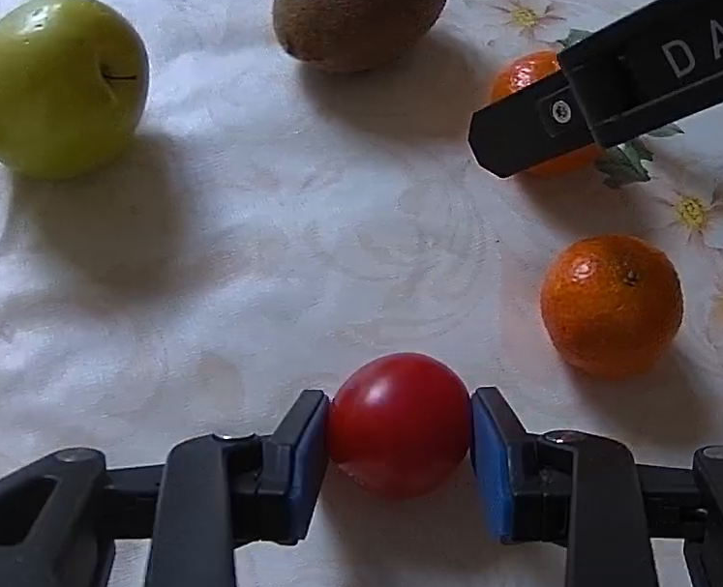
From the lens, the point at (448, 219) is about 197 mm away.
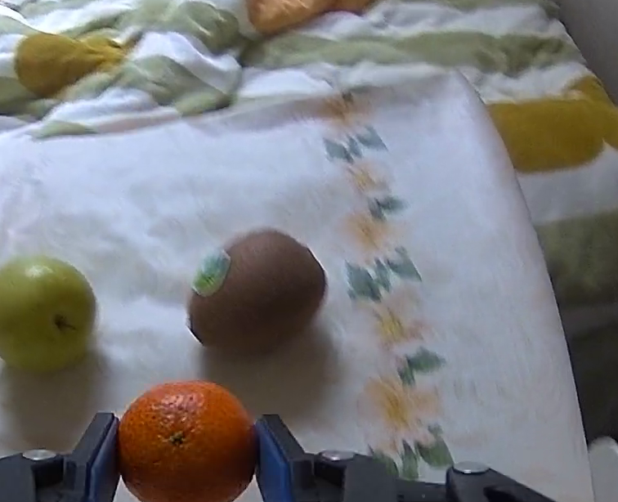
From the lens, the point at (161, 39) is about 668 mm away.
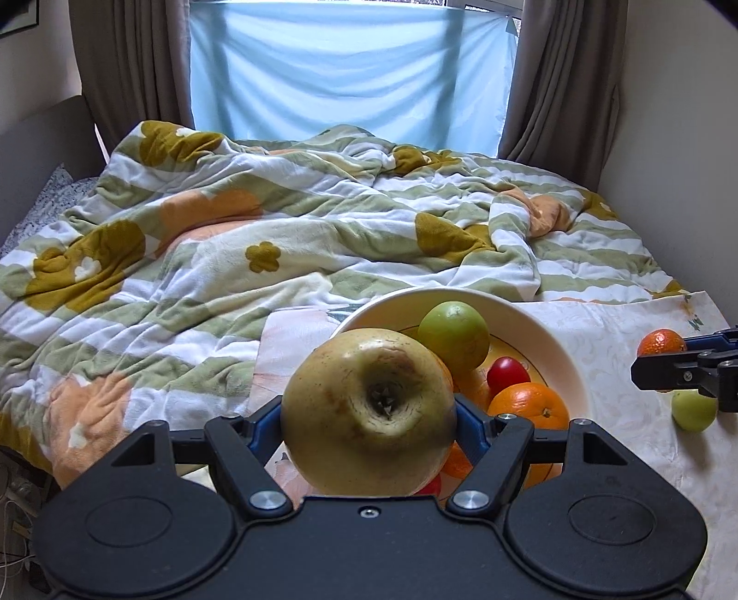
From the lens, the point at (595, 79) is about 858 mm away.
